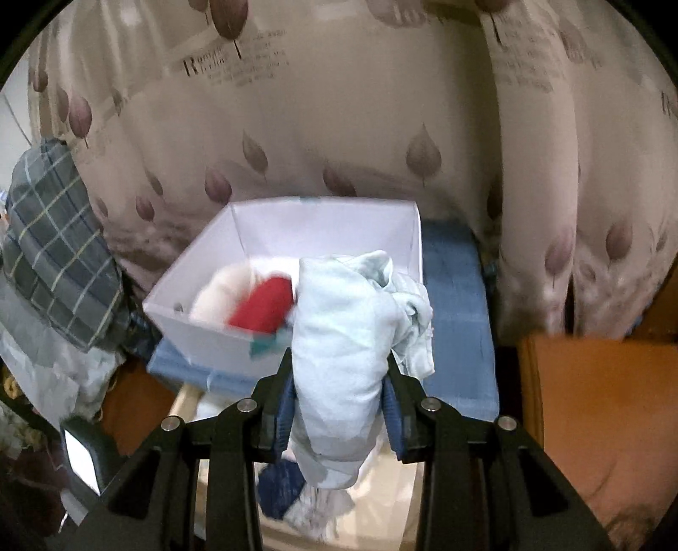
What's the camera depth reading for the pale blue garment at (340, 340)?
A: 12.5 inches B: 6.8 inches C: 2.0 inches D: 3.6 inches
D
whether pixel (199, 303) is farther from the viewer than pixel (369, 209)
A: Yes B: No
B
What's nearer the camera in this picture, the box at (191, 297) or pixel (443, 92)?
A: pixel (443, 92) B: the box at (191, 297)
A
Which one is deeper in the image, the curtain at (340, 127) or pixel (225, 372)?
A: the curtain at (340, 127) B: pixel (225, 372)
A
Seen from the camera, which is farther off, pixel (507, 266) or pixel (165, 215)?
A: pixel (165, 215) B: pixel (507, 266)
A
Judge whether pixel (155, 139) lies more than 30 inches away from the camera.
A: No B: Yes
A
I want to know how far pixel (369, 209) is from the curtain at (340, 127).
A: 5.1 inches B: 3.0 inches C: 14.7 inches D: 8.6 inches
A
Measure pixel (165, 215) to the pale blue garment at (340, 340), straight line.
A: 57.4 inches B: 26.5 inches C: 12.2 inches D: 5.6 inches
B
